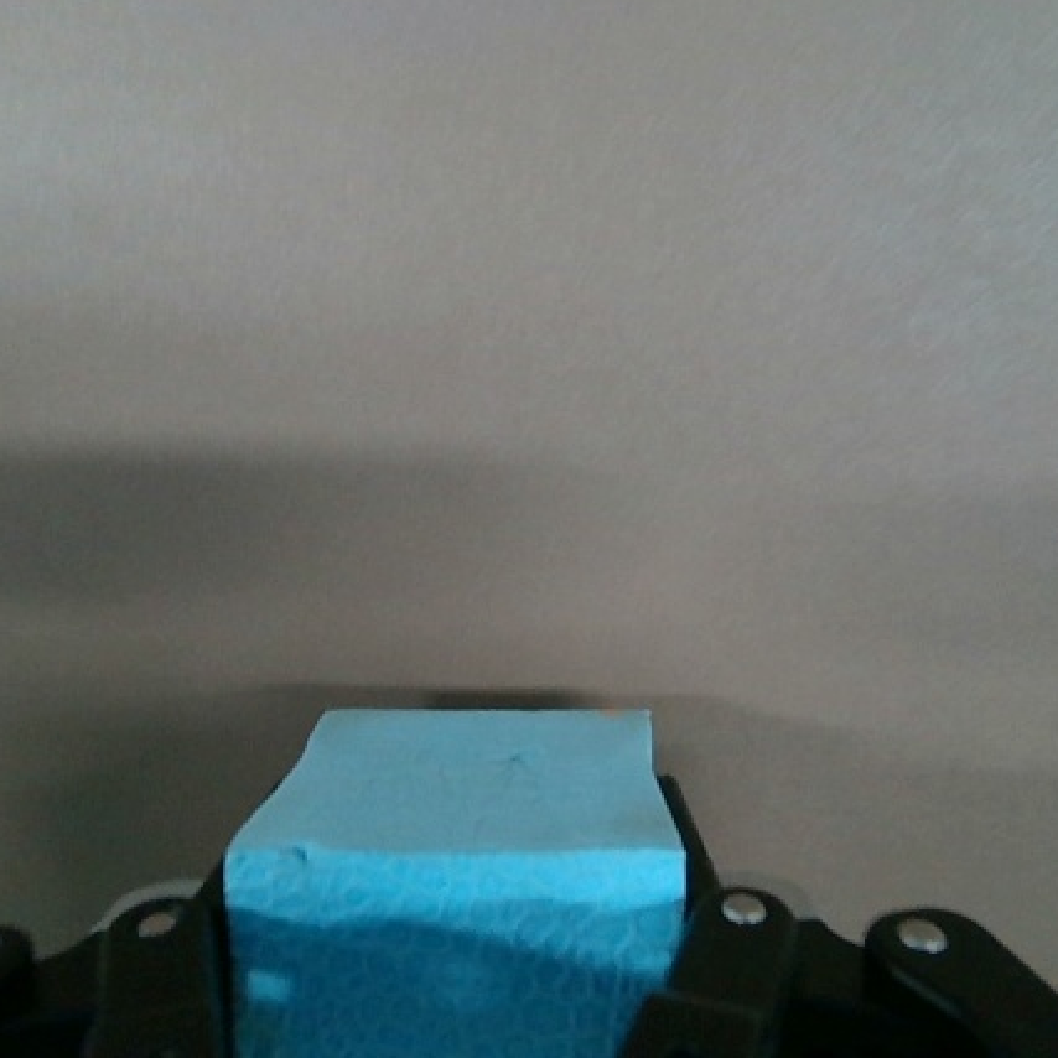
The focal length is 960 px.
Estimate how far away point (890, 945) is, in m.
0.10
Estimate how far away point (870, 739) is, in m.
0.19
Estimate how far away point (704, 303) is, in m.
0.18
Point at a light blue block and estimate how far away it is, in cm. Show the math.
Pixel: (454, 883)
Edge pixels: (226, 884), (685, 884)
Apparent size = 685 - 226 = 459 px
Real size ≈ 5.6 cm
Depth = focal length · real size / apparent size = 960 · 5.6 / 459 = 11.7 cm
